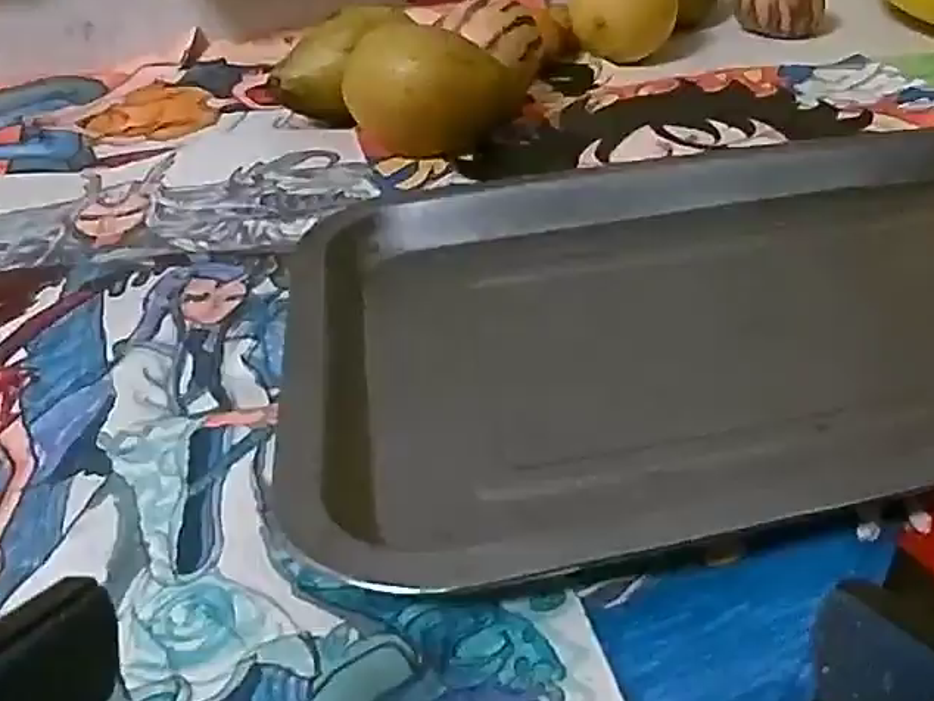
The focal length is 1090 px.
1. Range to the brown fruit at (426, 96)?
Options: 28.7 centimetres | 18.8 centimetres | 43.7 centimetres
43.7 centimetres
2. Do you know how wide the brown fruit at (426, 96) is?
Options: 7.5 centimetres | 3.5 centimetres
7.5 centimetres
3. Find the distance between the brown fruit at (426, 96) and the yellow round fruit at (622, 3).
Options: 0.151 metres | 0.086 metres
0.151 metres
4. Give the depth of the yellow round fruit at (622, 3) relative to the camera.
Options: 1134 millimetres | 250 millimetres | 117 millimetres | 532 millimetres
532 millimetres
